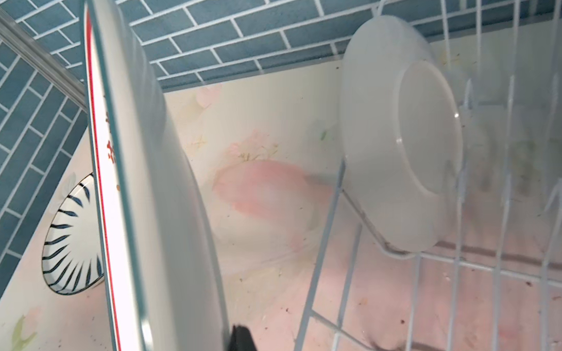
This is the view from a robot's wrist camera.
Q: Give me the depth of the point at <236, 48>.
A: 55.5 cm.
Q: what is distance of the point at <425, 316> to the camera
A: 33.2 cm.
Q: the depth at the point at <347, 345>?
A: 34.1 cm.
